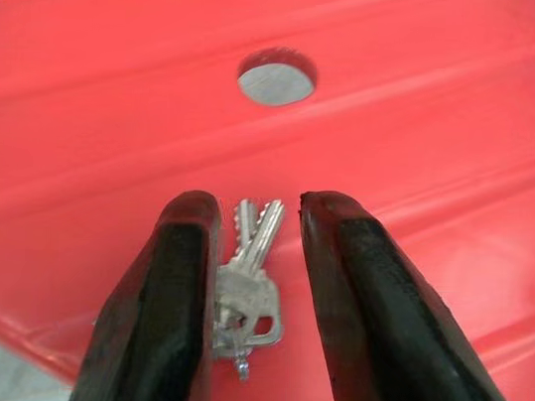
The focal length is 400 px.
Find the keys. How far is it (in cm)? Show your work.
Location: (249, 276)
Edge pixels: (245, 378), (254, 204)
Size in the image = sqrt((254 - 245)^2 + (378 - 204)^2) = 174 px
Physical size ≈ 5.1 cm
Distance = focal length * physical size / size in the image = 400 * 5.1 / 174 = 11.7 cm
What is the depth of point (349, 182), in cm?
13.7
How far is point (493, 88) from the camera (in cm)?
15.5
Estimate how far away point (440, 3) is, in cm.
17.0
